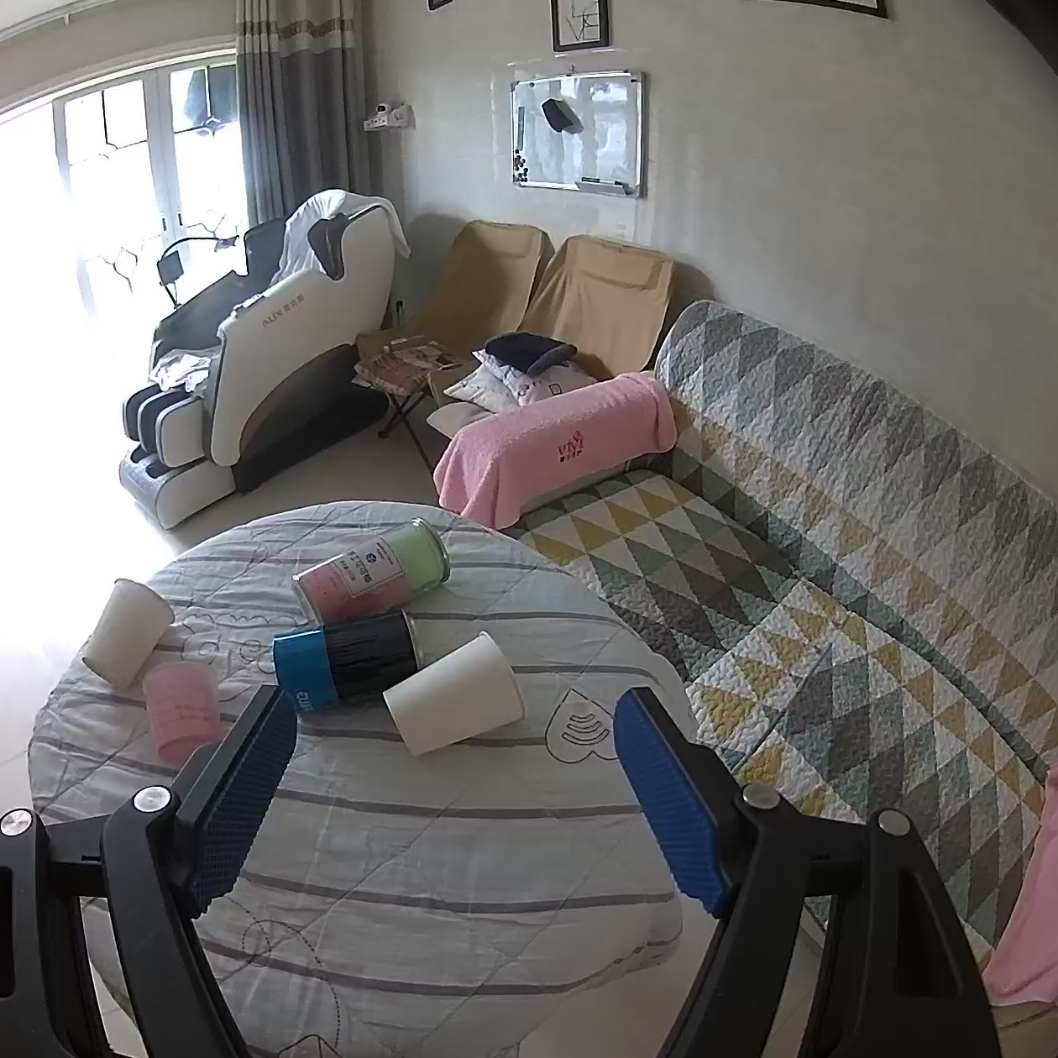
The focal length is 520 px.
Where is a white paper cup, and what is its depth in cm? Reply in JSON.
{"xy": [468, 693], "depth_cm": 34.6}
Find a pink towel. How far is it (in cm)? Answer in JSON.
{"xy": [501, 462], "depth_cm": 98.7}
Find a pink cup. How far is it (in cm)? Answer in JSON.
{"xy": [179, 689], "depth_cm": 34.9}
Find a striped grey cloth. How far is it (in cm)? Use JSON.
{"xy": [417, 909], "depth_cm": 28.0}
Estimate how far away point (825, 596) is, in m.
0.92
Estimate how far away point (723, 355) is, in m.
1.07
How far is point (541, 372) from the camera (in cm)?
139.8
